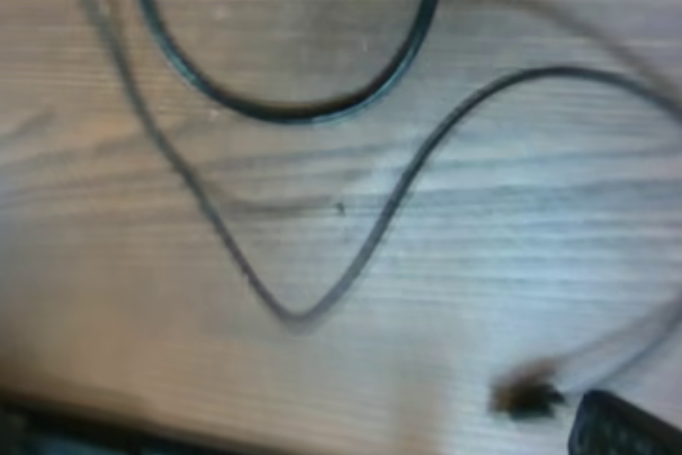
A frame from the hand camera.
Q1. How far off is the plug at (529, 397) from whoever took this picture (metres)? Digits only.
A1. 0.275

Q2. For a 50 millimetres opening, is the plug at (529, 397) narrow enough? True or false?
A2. true

